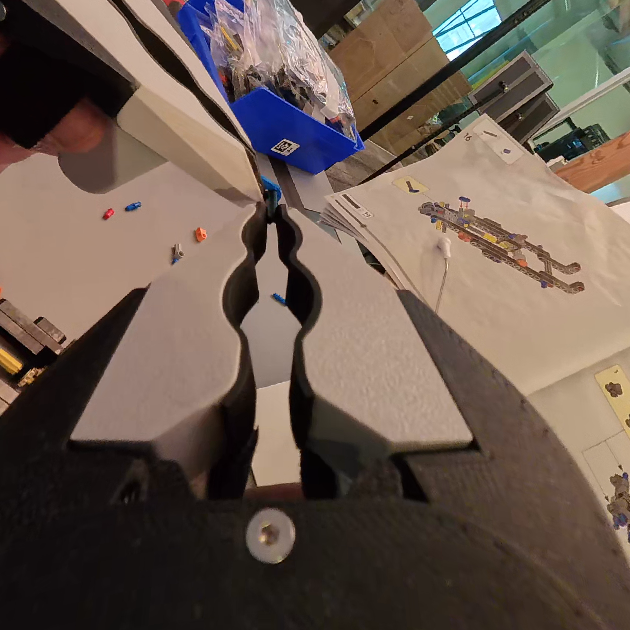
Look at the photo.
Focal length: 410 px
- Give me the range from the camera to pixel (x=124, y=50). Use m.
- 0.109 m.
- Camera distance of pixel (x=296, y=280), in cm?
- 10.3 cm.
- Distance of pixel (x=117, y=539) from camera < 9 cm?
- Yes.
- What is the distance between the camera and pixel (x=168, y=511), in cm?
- 5.4 cm.
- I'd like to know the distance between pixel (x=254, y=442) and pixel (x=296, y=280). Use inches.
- 11.7 in.
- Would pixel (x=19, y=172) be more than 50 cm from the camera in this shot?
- No.
